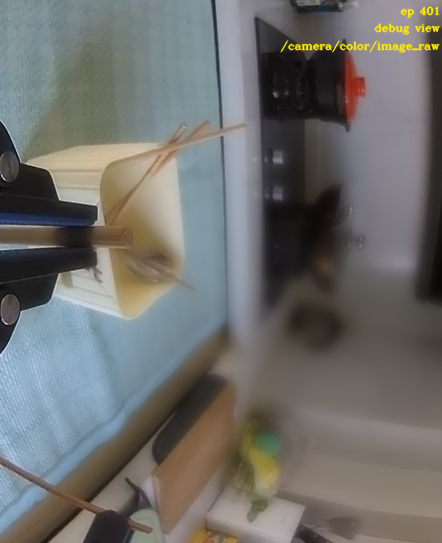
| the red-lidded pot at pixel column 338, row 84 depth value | 0.823 m. |
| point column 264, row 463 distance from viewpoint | 0.915 m. |
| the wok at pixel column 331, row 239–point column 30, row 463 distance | 0.794 m. |
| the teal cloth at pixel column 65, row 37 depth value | 0.360 m. |
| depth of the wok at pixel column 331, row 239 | 0.921 m. |
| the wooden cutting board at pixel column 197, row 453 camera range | 0.707 m. |
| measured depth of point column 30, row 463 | 0.418 m. |
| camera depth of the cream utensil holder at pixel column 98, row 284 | 0.349 m. |
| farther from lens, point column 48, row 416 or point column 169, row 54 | Point column 169, row 54. |
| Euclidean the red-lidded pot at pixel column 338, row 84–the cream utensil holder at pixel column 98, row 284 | 0.774 m. |
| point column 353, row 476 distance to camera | 0.989 m. |
